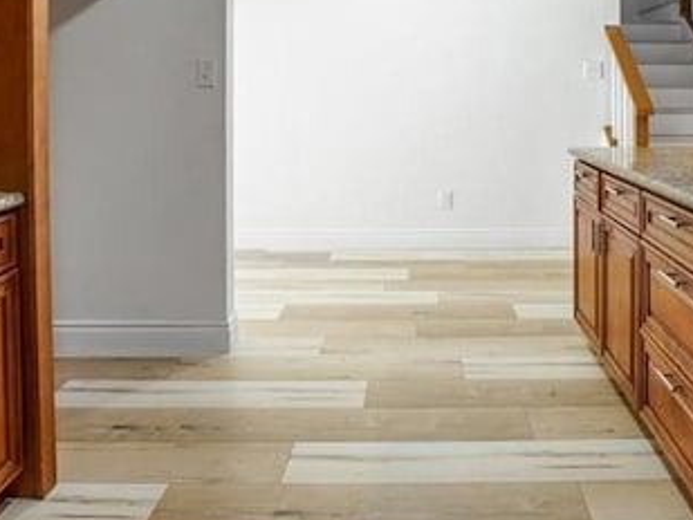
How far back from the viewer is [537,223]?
6.26m

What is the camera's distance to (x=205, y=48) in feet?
12.5

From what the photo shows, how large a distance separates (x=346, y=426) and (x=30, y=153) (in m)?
1.31

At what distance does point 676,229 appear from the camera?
237 cm

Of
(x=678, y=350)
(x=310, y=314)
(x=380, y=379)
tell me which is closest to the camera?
(x=678, y=350)

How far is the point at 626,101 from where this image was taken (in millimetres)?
5528

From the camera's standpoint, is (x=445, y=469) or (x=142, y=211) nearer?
(x=445, y=469)

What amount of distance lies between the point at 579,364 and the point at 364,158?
2.95m

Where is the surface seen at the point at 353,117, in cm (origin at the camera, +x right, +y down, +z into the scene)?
(5, -95, 626)

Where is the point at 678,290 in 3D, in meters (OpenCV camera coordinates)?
(0.85, 0.08, 2.37)

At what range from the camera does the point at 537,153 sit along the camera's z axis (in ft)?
20.3

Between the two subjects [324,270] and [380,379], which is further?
[324,270]

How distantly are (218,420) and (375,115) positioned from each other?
346 centimetres

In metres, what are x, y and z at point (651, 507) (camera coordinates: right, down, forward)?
(0.78, 0.63, 2.42)

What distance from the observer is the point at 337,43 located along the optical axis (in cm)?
618

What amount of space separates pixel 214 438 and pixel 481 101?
12.4 ft

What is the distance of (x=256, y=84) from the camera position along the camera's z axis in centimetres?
626

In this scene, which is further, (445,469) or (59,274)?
(59,274)

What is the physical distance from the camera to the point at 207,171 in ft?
12.6

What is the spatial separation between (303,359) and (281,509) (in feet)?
4.53

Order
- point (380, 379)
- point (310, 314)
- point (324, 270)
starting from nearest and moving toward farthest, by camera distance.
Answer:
point (380, 379)
point (310, 314)
point (324, 270)

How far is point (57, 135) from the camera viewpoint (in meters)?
3.88

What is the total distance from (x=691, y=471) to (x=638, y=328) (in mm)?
631
